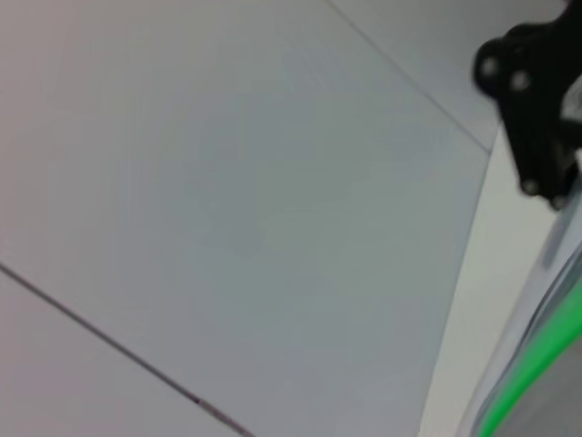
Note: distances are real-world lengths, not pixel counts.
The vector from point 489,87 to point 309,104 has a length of 34.7 centimetres.
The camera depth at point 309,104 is 49.1 centimetres.
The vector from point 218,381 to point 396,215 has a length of 20.1 centimetres.
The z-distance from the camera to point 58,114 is 38.2 centimetres.
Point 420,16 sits 60.4 centimetres from the camera.
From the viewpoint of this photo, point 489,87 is 15.0 centimetres away.
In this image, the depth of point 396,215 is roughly 51.1 centimetres.
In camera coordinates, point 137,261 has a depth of 38.5 centimetres.
